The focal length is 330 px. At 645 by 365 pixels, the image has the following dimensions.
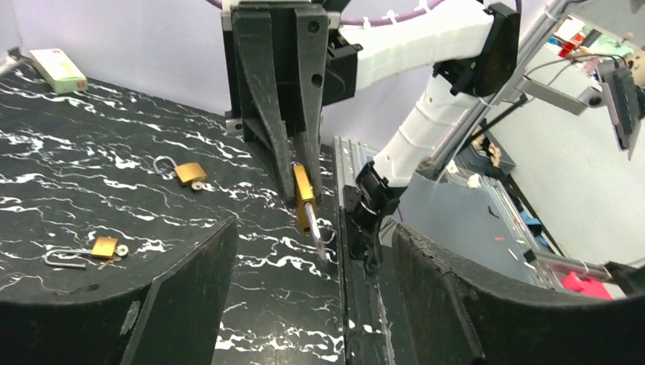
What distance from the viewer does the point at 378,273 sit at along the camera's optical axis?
622 mm

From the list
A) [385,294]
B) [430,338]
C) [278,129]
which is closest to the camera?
[430,338]

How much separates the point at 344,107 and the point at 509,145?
264.7 cm

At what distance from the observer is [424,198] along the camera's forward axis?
33.52 inches

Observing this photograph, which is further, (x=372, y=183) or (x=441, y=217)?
(x=441, y=217)

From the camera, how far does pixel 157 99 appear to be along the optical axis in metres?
0.752

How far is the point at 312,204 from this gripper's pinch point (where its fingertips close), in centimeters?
5.5

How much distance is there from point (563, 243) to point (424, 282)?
9.563ft

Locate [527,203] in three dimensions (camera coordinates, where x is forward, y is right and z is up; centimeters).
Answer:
(267.3, 172.9, -14.5)

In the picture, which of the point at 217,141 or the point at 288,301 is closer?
the point at 288,301

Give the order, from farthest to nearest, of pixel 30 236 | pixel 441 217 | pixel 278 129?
pixel 441 217, pixel 30 236, pixel 278 129

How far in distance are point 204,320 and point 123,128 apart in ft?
2.225

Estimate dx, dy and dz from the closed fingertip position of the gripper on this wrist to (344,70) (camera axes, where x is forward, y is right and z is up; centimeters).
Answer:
(19.0, 3.1, 13.7)

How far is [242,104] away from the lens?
23.8 centimetres

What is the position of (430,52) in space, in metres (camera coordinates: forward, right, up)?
(0.386, 0.134, 0.157)

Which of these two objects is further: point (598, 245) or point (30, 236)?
point (598, 245)

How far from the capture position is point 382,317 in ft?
1.821

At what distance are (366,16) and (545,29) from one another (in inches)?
14.77

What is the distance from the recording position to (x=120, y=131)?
646mm

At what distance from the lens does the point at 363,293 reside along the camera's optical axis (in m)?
0.576

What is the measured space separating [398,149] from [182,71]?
532mm

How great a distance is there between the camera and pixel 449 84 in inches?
18.39

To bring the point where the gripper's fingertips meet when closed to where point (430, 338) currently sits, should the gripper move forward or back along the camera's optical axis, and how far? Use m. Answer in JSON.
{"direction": "back", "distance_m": 0.069}

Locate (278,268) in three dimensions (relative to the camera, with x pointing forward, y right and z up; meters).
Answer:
(0.554, -0.063, -0.139)

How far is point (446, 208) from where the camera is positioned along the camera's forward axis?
0.853 meters

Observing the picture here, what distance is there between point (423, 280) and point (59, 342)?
76 mm

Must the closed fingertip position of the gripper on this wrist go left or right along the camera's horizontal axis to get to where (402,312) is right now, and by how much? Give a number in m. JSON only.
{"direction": "right", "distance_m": 0.030}
